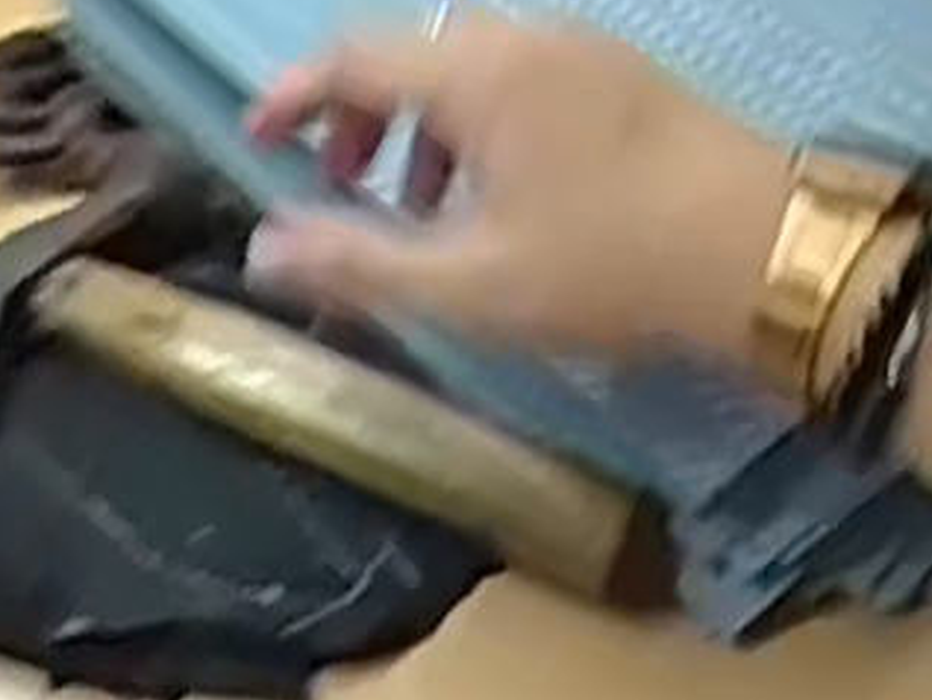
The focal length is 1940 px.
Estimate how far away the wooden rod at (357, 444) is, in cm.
52.3
